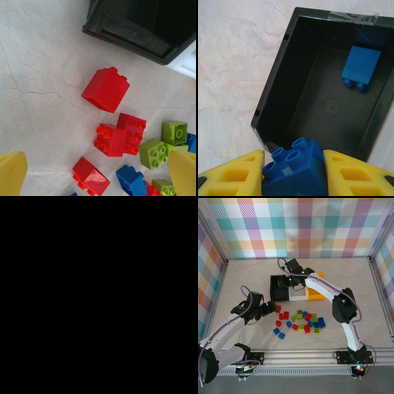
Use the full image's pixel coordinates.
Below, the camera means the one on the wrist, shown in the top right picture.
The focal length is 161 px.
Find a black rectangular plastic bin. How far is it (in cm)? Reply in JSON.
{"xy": [273, 102], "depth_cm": 18.7}
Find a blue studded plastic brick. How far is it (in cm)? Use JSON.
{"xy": [293, 169], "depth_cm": 7.5}
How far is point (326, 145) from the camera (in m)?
0.22
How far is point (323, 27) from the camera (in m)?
0.17
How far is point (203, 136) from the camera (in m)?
0.34
